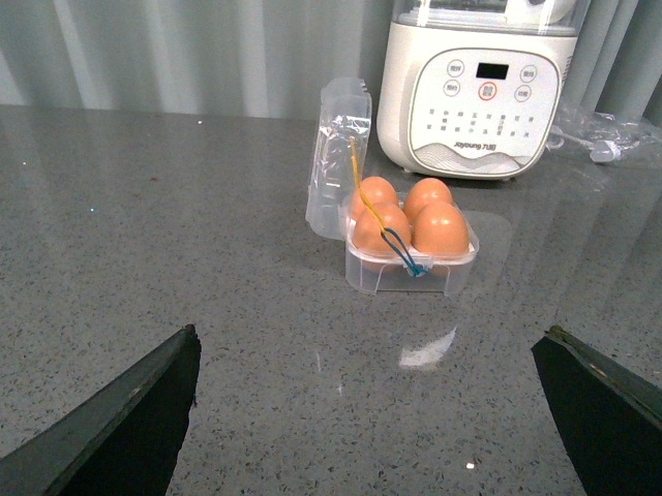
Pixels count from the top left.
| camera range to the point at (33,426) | 21cm |
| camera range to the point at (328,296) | 31cm |
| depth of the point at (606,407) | 8cm |
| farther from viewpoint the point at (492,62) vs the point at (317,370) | the point at (492,62) |
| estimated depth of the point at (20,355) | 25cm |
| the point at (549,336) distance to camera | 10cm |
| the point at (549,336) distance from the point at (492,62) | 40cm |
